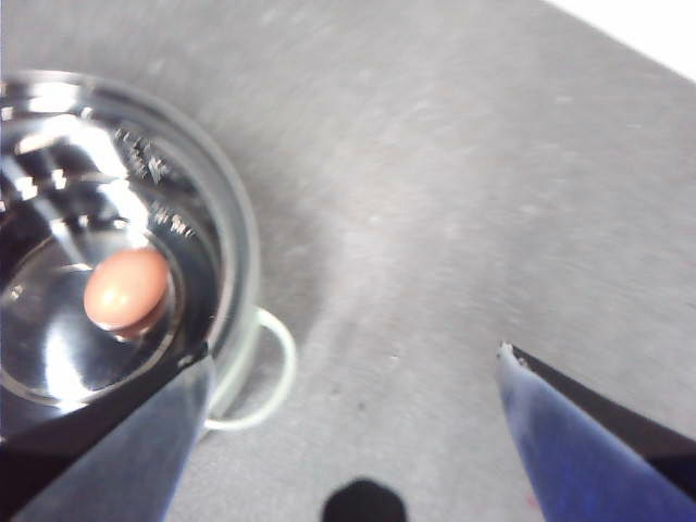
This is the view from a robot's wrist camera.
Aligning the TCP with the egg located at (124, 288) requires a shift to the left.
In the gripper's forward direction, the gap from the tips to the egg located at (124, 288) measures 21.3 cm.
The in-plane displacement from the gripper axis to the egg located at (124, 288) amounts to 16.9 cm to the left and 7.8 cm down.
